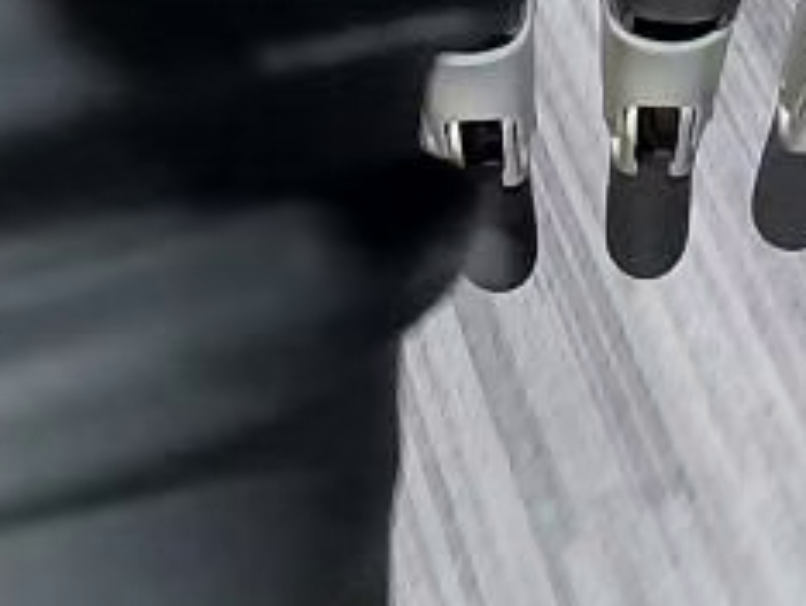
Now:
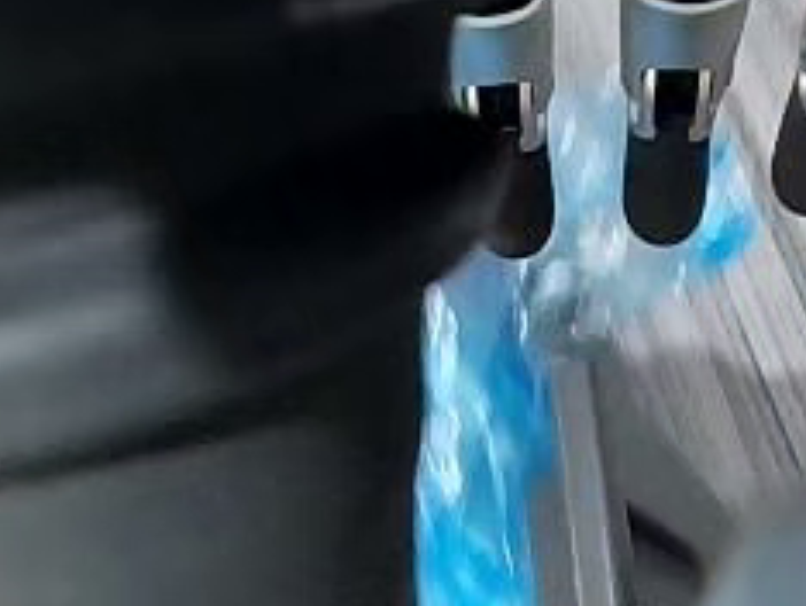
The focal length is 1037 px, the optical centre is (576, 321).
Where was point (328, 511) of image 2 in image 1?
on the gripper
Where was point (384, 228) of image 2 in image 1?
on the gripper
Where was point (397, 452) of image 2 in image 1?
on the gripper
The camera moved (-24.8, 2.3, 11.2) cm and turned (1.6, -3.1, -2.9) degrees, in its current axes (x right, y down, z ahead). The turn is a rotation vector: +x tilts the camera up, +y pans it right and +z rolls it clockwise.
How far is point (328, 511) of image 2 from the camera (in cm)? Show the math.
Same point in image 1: it moves with the camera, so can't triangulate
Depth ~ 6.0 cm
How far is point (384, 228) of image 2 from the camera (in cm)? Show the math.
Same point in image 1: it moves with the camera, so can't triangulate
Depth ~ 5.8 cm
